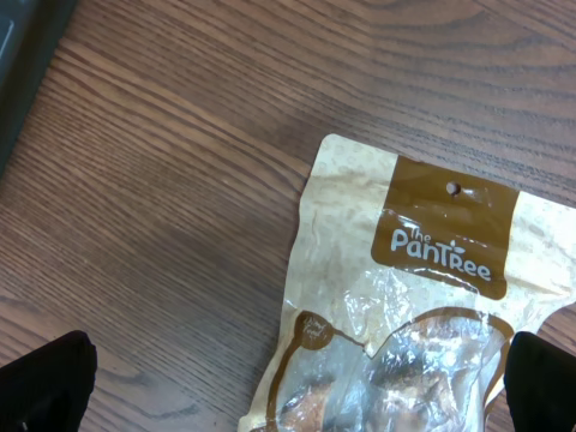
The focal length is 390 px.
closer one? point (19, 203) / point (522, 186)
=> point (522, 186)
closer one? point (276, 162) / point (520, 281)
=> point (520, 281)
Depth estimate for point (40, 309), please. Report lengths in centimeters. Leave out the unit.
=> 25.1
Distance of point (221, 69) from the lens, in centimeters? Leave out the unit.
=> 23.1
